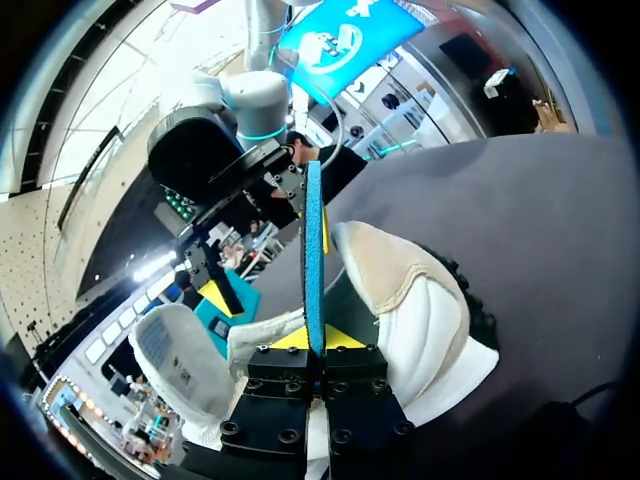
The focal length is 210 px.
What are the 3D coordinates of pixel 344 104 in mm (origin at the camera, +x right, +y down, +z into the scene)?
(592, -3147, 3966)

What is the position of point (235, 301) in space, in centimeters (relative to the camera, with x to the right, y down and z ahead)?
(-6.8, 4.6, 16.0)

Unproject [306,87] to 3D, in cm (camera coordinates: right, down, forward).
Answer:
(-7.9, -107.1, 114.8)

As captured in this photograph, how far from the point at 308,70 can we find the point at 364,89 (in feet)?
9.319

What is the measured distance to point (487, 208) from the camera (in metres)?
0.171

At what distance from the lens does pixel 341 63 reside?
3.359 feet

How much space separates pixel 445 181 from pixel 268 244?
2.160 m

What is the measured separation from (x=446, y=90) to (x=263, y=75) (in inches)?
65.35

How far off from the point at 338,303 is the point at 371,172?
0.671 metres

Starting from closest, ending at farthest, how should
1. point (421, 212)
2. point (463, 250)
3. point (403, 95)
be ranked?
point (463, 250) → point (421, 212) → point (403, 95)

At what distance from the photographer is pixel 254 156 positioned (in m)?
0.162

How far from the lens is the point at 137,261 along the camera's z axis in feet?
15.004

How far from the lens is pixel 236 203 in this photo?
0.180 metres

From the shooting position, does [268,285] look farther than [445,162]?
Yes

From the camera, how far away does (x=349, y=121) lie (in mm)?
4364

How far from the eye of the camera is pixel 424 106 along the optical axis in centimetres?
183.0

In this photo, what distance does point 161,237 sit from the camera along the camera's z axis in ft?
16.357

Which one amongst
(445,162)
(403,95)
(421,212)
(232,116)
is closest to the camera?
(232,116)

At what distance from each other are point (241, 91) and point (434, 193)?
1.069ft

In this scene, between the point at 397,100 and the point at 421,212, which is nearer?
the point at 421,212

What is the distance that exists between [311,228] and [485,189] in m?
0.233

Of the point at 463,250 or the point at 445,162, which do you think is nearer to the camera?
the point at 463,250

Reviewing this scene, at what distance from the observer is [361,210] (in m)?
0.500
